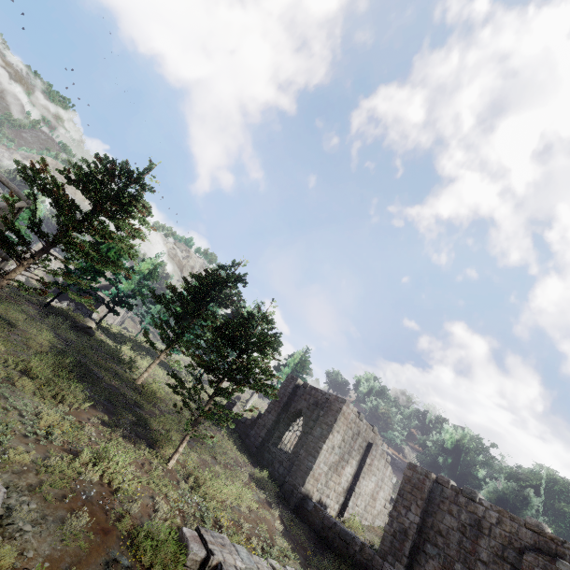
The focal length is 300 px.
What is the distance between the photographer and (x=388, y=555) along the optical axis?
13.8 metres

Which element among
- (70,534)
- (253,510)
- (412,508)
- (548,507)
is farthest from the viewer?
(548,507)

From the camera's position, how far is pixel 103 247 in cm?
2682

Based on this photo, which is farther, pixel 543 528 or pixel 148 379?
pixel 148 379

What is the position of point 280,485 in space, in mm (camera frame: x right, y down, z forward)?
(-269, 12472, 18783)

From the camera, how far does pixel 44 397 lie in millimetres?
10768

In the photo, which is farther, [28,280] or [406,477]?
[28,280]

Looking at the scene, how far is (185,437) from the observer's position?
12378 millimetres

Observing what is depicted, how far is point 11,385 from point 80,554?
22.3ft

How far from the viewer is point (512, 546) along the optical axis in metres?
11.8

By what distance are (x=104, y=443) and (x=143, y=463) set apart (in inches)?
65.3

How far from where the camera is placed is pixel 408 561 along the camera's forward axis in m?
13.4

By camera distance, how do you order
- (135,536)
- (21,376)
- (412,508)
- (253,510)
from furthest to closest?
(412,508), (253,510), (21,376), (135,536)

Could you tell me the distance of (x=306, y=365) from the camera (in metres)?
38.8

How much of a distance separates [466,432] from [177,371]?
45.9 meters

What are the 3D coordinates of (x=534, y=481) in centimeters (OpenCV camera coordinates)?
(3530, 2781, 4302)

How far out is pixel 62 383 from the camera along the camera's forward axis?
11421 mm

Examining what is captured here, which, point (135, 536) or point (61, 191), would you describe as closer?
point (135, 536)

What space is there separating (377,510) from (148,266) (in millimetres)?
34060

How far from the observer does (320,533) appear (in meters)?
15.9

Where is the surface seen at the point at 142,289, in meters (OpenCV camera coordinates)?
(-17.41, 0.53, 36.34)

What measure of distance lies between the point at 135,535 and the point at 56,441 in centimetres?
392

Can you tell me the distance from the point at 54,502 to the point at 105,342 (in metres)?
22.7
